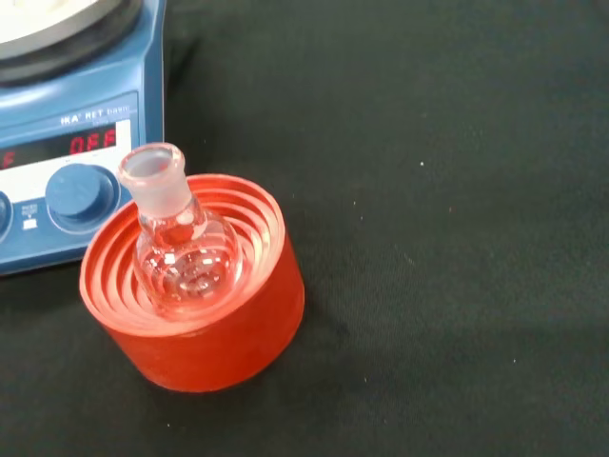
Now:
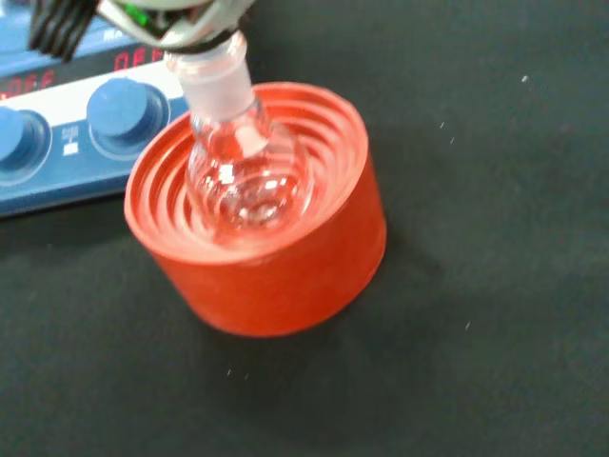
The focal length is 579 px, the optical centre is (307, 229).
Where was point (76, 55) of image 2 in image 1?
[36, 138]
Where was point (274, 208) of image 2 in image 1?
[209, 281]
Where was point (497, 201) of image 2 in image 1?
[394, 272]
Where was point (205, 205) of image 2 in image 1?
[149, 281]
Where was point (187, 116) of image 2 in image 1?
[134, 204]
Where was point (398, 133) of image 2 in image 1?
[317, 210]
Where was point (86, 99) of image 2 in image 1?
[44, 181]
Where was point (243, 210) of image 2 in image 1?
[182, 284]
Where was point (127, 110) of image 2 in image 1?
[82, 193]
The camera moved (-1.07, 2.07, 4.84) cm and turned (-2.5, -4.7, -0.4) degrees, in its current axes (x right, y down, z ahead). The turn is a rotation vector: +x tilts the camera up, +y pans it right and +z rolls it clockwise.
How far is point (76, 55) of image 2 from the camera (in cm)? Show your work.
Match in image 1: (36, 138)
Lens distortion: small
Without the rotation = (36, 138) rotated by (2.5, 4.7, 0.4) degrees = (91, 114)
Disparity in y = 114 − 55 = 59 px
Pixels from centre = 114 − 229 = -115 px
Depth = (focal length × move down − pixels from centre × move ahead) / disparity = (579 × 2.07 − (-115) × 4.84) / 59 = (1198.53 − (-556.6)) / 59 = 1755.13 / 59 = 29.7 cm
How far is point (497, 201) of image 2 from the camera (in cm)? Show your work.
Match in image 1: (394, 272)
Lens distortion: small
Without the rotation = (394, 272) rotated by (2.5, 4.7, 0.4) degrees = (443, 248)
Disparity in x = 443 − 497 = -54 px
Pixels from centre = 443 − 307 = 136 px
Depth = (focal length × move right − pixels from centre × move ahead) / disparity = (579 × (-1.07) − 136 × 4.84) / (-54) = (-619.53 − 658.24) / (-54) = -1277.77 / (-54) = 23.7 cm
